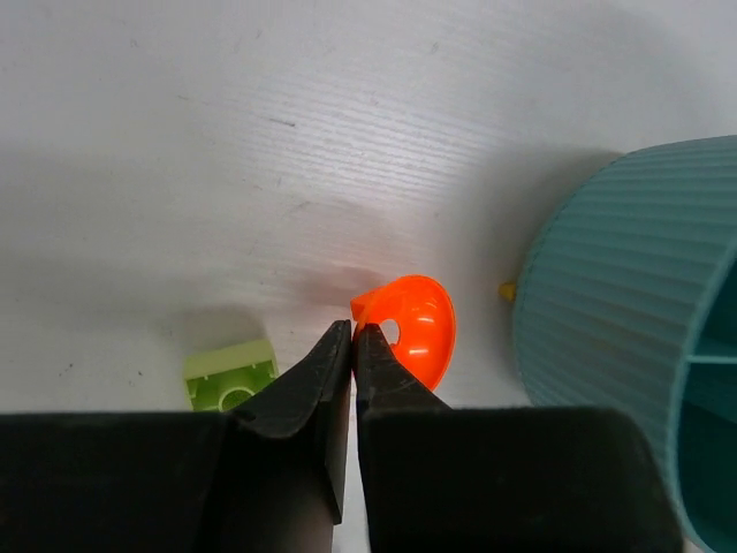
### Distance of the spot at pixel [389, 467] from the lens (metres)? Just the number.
0.031

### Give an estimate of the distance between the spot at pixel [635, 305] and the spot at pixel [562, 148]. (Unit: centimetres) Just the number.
9.9

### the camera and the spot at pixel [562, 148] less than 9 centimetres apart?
nope

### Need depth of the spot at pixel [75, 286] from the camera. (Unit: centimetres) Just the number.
15.3

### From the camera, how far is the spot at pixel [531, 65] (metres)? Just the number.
0.190

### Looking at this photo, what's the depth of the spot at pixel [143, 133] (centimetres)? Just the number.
15.0

